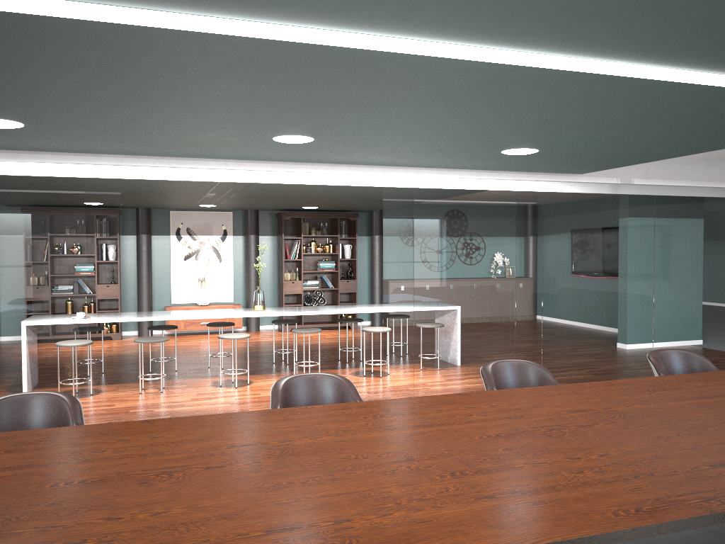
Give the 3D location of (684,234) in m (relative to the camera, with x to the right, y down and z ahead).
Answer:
(3.19, -0.38, 6.22)

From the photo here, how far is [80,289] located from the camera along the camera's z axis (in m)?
4.47

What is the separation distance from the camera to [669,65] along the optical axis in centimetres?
231

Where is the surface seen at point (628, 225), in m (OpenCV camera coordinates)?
(2.54, -0.44, 5.99)

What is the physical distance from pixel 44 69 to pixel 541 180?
14.1ft

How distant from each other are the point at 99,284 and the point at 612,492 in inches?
152

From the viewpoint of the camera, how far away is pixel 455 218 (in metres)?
5.41

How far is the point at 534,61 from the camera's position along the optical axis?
2.21 metres

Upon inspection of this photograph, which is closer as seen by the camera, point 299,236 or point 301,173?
point 301,173

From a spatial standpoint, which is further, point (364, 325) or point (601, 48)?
point (364, 325)

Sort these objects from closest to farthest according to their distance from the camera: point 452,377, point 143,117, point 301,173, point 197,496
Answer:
point 197,496
point 143,117
point 301,173
point 452,377

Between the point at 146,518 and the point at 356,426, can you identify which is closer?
the point at 146,518

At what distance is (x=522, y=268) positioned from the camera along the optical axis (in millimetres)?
5635

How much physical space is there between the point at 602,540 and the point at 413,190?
4052 millimetres

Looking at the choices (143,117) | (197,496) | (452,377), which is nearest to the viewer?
(197,496)

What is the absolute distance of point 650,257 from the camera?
20.0 ft

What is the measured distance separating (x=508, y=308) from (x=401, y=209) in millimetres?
1340

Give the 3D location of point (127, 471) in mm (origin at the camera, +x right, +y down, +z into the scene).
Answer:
(-694, 589, 1857)

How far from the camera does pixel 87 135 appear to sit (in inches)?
145

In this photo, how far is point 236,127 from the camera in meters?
3.44

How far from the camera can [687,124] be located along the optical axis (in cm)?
340

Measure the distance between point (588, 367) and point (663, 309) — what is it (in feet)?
3.32

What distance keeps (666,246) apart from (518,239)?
1674 mm
